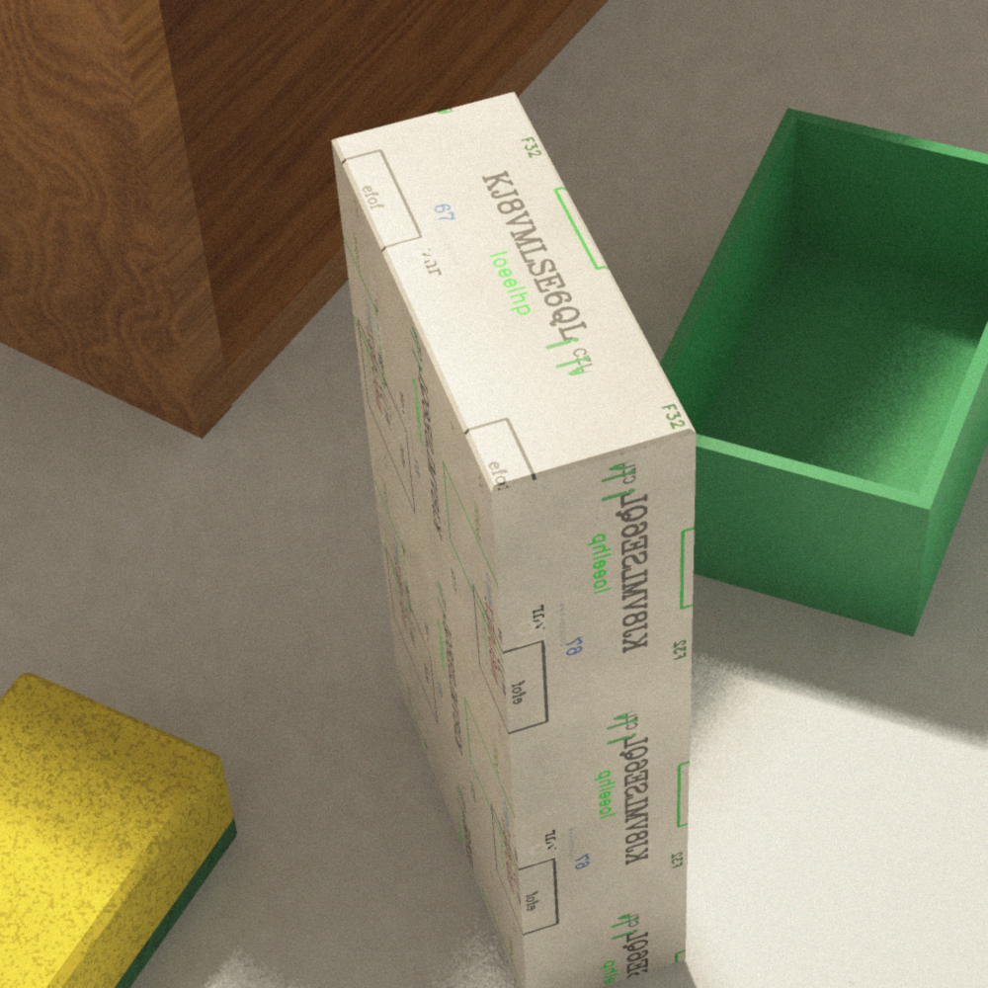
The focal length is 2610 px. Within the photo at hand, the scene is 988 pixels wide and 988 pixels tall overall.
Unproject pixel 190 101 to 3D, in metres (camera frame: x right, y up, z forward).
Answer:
(-0.088, 0.114, 0.762)

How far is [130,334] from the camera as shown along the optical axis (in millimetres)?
678

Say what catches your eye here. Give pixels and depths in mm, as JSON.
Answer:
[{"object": "box", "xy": [528, 535], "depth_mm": 455}]

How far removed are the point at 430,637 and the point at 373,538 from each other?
0.359 feet

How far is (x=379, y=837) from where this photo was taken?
0.61 meters

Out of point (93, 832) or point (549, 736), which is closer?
point (549, 736)

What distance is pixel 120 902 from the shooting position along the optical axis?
0.57m

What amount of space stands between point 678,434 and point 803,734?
19.2 cm

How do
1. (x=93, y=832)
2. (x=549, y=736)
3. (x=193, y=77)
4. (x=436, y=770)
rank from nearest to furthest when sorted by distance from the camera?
(x=549, y=736)
(x=93, y=832)
(x=436, y=770)
(x=193, y=77)

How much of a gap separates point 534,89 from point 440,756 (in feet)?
0.83

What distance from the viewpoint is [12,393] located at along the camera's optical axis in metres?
0.71

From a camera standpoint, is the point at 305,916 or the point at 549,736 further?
the point at 305,916

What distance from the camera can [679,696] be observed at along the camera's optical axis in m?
0.51

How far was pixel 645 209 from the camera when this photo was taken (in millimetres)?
743

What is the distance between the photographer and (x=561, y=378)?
0.46 meters

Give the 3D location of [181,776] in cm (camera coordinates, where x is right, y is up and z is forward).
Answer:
(-7.0, -6.3, 58.5)

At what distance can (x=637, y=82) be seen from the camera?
0.78 metres

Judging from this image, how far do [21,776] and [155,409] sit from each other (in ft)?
0.46
